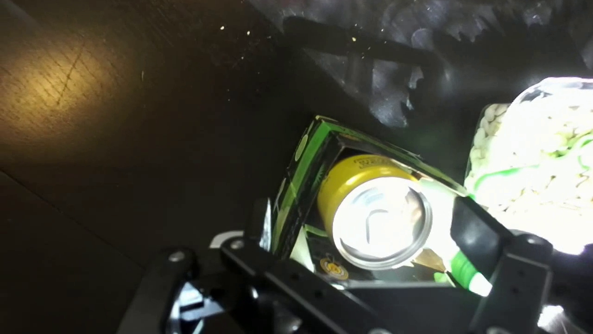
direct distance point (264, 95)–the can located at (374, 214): 16.4 centimetres
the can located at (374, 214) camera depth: 17.4 centimetres
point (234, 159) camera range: 31.2 centimetres
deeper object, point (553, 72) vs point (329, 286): point (553, 72)
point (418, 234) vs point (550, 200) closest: point (418, 234)
